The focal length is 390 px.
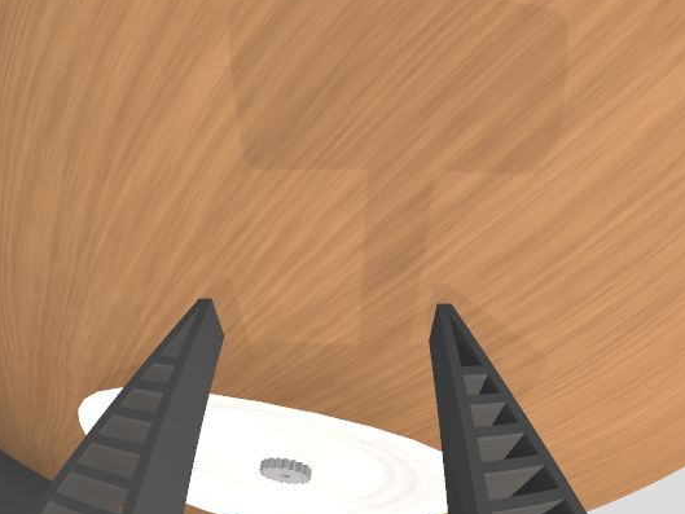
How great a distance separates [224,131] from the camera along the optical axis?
9.7 centimetres

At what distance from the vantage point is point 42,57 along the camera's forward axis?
8.2 centimetres

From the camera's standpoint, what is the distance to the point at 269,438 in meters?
0.202

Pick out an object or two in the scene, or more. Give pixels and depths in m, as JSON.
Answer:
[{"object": "gear", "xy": [285, 470], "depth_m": 0.217}, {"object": "plate", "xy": [334, 460], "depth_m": 0.216}]

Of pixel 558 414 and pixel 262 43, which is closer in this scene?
pixel 262 43

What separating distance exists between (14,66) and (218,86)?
77mm

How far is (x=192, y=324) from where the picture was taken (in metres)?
0.103

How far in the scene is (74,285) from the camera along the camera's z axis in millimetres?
142

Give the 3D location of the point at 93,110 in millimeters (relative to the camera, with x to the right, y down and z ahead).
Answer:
(-75, -43, 94)

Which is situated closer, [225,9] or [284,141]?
[225,9]

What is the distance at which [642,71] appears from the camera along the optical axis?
2.90 inches

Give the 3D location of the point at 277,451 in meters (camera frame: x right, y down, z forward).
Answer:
(-0.040, 0.118, 0.214)

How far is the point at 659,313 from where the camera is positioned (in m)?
0.129

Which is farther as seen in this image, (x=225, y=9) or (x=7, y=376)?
(x=7, y=376)

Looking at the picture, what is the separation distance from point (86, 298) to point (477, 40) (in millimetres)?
177

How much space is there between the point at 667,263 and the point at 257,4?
0.533ft

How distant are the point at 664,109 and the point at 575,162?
0.035 metres

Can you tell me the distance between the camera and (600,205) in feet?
0.331
